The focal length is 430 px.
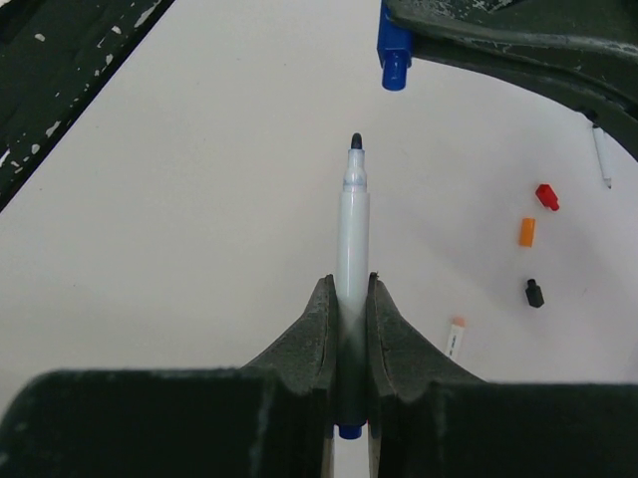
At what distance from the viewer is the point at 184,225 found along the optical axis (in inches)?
11.80

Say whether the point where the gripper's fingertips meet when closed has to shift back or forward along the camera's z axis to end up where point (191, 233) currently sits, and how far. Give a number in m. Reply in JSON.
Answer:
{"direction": "forward", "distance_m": 0.154}

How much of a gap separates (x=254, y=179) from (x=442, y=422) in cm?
29.4

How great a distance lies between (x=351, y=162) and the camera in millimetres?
124

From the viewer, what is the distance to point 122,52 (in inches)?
10.52

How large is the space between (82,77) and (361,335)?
250 millimetres

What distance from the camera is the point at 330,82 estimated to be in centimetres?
32.6

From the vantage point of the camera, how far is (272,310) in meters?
0.34

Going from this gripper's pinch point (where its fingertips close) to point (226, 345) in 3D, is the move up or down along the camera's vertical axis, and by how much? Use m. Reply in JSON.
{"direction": "down", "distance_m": 0.062}

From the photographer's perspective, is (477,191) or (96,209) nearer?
(96,209)

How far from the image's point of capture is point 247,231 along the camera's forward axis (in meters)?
0.32

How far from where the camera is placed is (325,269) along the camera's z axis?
1.147 feet

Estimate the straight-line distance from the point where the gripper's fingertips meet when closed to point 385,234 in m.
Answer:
0.23

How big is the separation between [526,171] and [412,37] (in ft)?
1.09

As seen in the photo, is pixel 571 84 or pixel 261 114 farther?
pixel 261 114

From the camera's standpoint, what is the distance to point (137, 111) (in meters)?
0.28

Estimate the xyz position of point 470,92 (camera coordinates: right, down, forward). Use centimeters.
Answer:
(13.9, -13.5, 38.2)

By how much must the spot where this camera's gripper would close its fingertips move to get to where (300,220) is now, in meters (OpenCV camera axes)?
(-0.026, -0.031, 0.185)

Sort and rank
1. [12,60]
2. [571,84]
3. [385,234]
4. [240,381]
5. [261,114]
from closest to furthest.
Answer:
[240,381] → [571,84] → [12,60] → [261,114] → [385,234]

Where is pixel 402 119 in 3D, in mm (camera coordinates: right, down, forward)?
(71, -101, 357)

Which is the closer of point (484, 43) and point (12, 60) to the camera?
point (484, 43)

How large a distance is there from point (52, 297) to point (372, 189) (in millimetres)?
234

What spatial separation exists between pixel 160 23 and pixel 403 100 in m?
0.19

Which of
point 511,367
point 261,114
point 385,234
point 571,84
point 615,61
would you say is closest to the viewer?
point 615,61

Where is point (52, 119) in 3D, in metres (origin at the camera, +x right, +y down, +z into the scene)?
(-0.151, -0.069, 0.259)

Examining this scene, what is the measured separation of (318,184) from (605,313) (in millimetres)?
455

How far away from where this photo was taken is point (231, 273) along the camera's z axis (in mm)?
319
